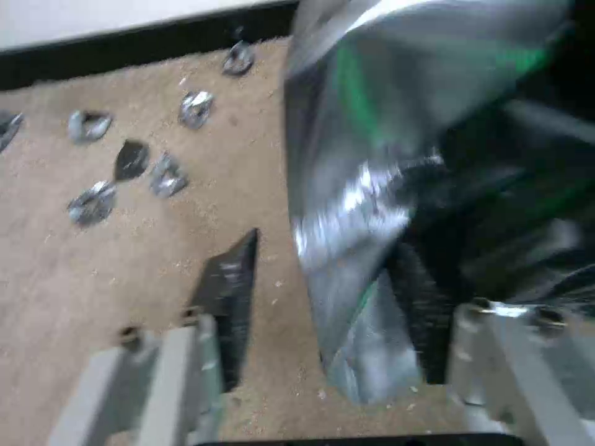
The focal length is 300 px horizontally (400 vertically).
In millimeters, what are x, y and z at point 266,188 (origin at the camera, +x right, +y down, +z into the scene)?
(-41, -40, 422)

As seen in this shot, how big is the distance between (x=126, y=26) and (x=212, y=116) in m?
0.19

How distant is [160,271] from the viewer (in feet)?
1.23

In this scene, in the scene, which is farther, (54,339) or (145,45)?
(145,45)

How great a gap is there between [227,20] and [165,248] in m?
0.32

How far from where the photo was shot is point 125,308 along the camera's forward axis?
0.35 meters

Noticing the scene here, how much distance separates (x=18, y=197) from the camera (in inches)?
16.54

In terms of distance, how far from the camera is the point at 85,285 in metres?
0.37

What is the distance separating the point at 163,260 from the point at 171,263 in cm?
1.1

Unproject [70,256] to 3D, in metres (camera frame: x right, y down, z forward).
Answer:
(-0.289, 0.029, 0.381)

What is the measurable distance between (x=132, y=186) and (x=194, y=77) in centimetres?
18.3

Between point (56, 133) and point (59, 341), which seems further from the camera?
point (56, 133)

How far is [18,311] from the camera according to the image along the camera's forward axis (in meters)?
0.36

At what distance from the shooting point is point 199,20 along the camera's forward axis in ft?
1.68

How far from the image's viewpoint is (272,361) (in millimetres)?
323

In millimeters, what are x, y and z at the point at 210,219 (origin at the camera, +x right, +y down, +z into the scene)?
(-115, -7, 403)

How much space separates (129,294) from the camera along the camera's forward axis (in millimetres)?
362

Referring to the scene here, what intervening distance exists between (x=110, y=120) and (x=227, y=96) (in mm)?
185

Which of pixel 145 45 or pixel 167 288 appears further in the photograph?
pixel 145 45

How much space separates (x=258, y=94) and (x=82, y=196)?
0.28 meters

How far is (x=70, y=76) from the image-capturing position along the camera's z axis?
1.743 ft
